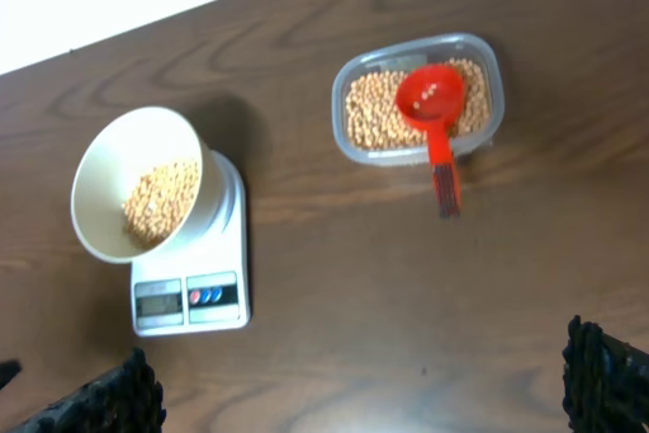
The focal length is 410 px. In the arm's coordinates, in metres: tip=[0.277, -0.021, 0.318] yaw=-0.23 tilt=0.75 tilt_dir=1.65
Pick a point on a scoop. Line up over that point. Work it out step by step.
Scoop: pixel (430, 97)
Spot straight below the gripper: (439, 354)
Gap right in the image ≈ 0.008 m (measured in the arm's xy plane; from this camera angle, the point appears left of the landing spot)
Gap up in the image ≈ 0.245 m
Image right, in the arm's axes = (cos(yaw), sin(yaw)) = (cos(-0.23), sin(-0.23)) = (0.974, -0.228)
Image up, in the arm's axes = (-sin(yaw), cos(yaw)) = (0.228, 0.974)
Move = gap right * image right + gap up * image up = 0.008 * (0.974, -0.228) + 0.245 * (0.228, 0.974) = (0.064, 0.237) m
Target = tip + move = (0.277, -0.021) + (0.064, 0.237) = (0.341, 0.216) m
Length of the move = sqrt(0.064^2 + 0.237^2) = 0.245 m
Already lined up (within 0.02 m)? 0.245 >= 0.02, so no
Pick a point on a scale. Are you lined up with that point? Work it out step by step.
Scale: pixel (188, 279)
Spot straight below the gripper: (439, 354)
Gap right in the image ≈ -0.279 m
Gap up in the image ≈ 0.079 m
Image right, in the arm's axes = (cos(yaw), sin(yaw)) = (cos(-0.23), sin(-0.23)) = (0.974, -0.228)
Image up, in the arm's axes = (-sin(yaw), cos(yaw)) = (0.228, 0.974)
Move = gap right * image right + gap up * image up = -0.279 * (0.974, -0.228) + 0.079 * (0.228, 0.974) = (-0.254, 0.141) m
Target = tip + move = (0.277, -0.021) + (-0.254, 0.141) = (0.023, 0.120) m
Length of the move = sqrt((-0.254)^2 + 0.141^2) = 0.291 m
Lined up (within 0.02 m)? 0.291 >= 0.02, so no
